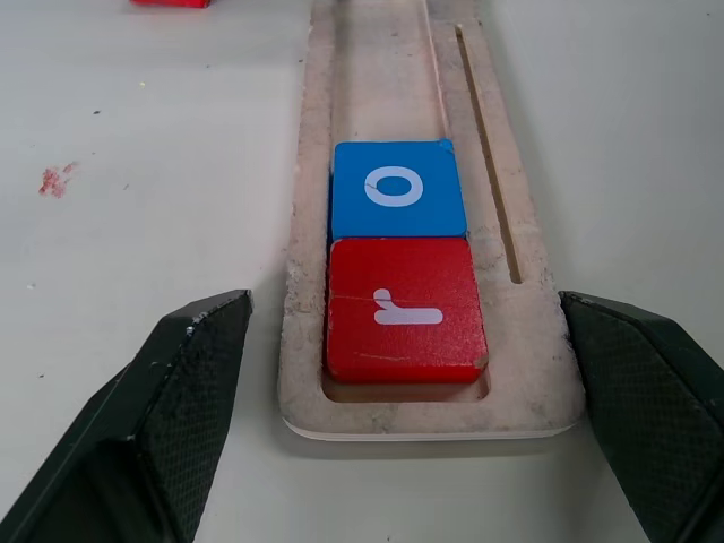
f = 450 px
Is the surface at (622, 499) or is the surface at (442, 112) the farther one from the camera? The surface at (442, 112)
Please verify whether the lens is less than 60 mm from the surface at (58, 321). No
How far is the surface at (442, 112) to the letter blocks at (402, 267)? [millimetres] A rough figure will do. 61 mm
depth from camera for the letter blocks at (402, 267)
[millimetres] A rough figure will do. 97 mm
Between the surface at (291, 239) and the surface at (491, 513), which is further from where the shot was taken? The surface at (291, 239)
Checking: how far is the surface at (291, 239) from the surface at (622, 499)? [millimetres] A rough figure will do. 87 mm
